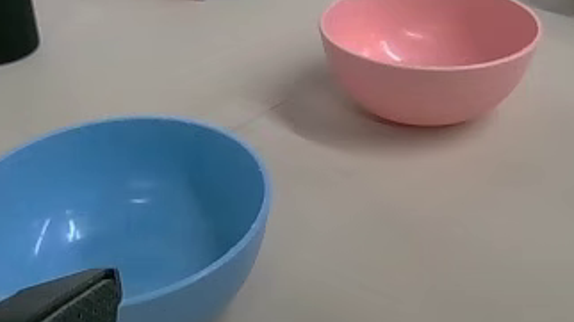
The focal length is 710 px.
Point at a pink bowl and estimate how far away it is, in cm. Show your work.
Position in the image: (423, 70)
Edges: (327, 55), (530, 55)
Size in the image = 530 - 327 = 203 px
Actual size ≈ 11.2 cm
Distance = focal length · actual size / size in the image = 710 · 11.2 / 203 = 39.2 cm
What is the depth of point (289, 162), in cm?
41.4
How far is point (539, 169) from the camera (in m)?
0.396
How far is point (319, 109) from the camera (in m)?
0.461
